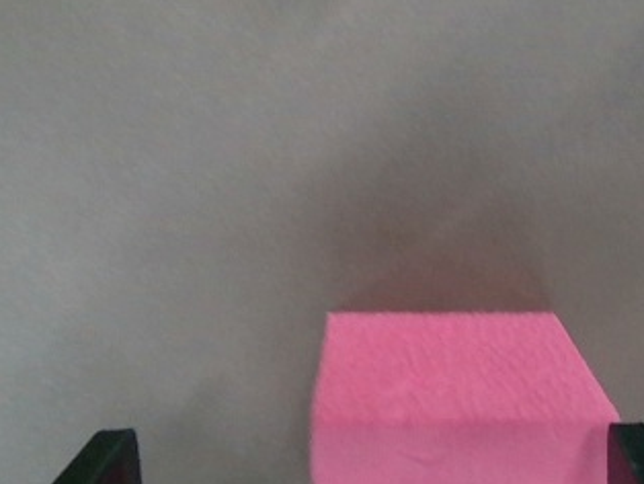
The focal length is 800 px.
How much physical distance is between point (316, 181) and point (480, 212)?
0.138ft

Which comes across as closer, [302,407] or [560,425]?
[560,425]

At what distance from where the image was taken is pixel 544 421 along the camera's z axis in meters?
0.15

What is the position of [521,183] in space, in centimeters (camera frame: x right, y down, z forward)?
(5.1, -1.5, 19.6)

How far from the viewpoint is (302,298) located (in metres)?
0.21

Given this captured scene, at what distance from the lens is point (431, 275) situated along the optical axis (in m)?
0.20

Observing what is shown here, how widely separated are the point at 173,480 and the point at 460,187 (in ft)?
0.35

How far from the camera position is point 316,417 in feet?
0.50

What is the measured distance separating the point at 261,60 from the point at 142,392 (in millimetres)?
91

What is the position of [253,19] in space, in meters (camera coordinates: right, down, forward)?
(-0.016, -0.054, 0.191)

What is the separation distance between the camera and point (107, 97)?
0.652 feet

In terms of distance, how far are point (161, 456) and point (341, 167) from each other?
0.09 meters

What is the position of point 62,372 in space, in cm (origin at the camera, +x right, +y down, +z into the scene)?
(-6.5, 3.2, 21.7)

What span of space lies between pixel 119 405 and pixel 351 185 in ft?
0.27

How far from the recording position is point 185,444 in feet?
0.72

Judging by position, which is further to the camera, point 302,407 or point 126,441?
point 302,407

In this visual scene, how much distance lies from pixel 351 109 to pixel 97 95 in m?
0.06

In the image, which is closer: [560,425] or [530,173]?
[560,425]

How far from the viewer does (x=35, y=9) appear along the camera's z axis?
19.5 cm

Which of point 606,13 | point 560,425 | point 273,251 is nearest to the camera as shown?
point 560,425

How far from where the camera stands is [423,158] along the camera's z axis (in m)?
0.20

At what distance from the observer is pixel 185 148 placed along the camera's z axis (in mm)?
200

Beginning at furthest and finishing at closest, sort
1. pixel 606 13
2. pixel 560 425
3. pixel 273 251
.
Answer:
pixel 273 251 → pixel 606 13 → pixel 560 425
